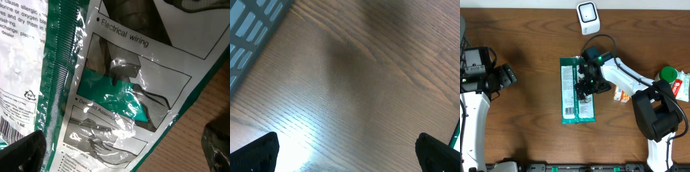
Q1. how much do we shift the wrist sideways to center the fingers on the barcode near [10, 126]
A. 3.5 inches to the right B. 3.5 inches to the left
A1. B

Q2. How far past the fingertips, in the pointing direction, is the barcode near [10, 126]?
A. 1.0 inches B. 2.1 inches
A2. A

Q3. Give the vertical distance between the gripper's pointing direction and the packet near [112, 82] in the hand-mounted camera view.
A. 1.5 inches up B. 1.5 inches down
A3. A

